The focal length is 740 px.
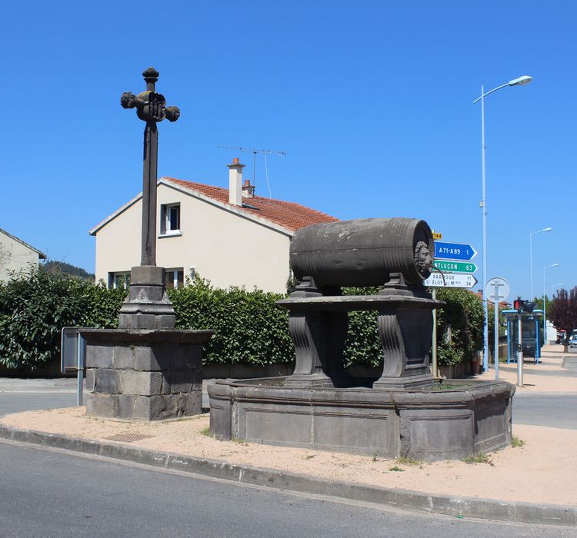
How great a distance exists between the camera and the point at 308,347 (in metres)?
9.23

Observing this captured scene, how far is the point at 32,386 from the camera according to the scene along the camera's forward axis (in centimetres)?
1933

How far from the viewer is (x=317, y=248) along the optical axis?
30.0 feet

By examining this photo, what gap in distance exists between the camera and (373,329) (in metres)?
20.1

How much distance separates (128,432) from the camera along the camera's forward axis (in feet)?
32.1

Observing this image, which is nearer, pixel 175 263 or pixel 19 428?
pixel 19 428

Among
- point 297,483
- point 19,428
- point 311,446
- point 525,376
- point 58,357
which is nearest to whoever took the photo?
point 297,483

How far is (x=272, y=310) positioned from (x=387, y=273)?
39.6 feet

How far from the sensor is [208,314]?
2088 cm

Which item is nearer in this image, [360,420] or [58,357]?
[360,420]

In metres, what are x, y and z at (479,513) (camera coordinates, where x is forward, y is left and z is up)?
(6.08, -1.57, -2.01)

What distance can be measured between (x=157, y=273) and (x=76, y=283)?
1101cm

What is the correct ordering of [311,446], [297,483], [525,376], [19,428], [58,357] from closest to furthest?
1. [297,483]
2. [311,446]
3. [19,428]
4. [58,357]
5. [525,376]

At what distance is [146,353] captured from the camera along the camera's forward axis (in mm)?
10734

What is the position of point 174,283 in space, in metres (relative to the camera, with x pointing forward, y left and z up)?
(29.30, 4.52, -0.59)

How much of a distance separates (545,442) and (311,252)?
378 cm

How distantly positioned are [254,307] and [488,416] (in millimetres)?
12794

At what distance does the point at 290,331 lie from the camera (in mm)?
9414

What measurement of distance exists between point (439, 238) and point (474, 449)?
11859mm

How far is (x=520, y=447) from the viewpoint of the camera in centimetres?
885

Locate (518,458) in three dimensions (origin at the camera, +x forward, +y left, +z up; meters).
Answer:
(8.10, -2.51, -2.07)

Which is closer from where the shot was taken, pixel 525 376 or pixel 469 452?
pixel 469 452

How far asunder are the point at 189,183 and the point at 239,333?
11025 millimetres
